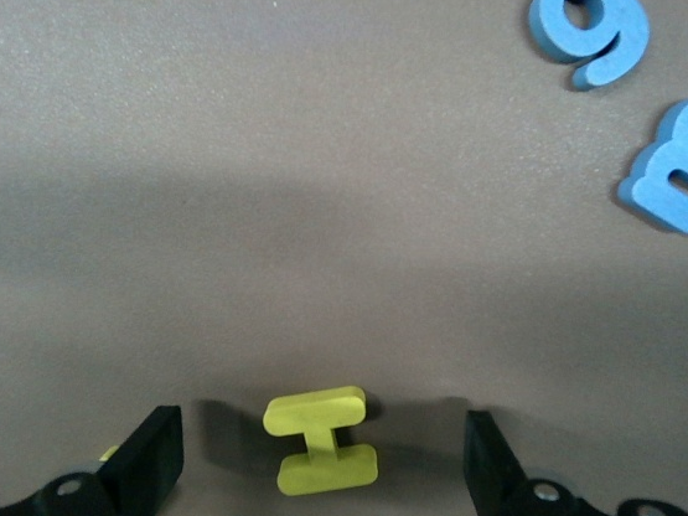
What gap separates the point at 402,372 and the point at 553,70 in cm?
10.0

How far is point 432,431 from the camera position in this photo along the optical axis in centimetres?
15.2

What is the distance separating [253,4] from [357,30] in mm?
31

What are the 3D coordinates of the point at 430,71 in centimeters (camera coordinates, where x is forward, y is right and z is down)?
(13.7, 2.5, -5.4)

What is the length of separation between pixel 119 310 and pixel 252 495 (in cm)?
7.4

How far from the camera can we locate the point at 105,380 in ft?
0.508

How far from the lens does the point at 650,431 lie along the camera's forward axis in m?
0.148

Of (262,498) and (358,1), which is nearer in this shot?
(358,1)

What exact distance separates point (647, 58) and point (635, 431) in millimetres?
112

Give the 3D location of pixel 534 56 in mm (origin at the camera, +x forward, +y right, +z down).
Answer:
(135, 55, -58)

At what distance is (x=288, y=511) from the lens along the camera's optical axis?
0.520 ft

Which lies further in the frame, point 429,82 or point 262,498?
point 262,498

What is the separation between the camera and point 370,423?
6.01 inches

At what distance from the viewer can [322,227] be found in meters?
0.145

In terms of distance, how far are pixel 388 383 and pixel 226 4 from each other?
123mm

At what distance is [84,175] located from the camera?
146 mm

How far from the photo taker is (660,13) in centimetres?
13.1

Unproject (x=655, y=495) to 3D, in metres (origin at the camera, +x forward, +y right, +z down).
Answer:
(0.151, 0.099, 0.076)

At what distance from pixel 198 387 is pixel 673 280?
150 millimetres

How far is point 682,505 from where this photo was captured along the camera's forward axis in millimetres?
151
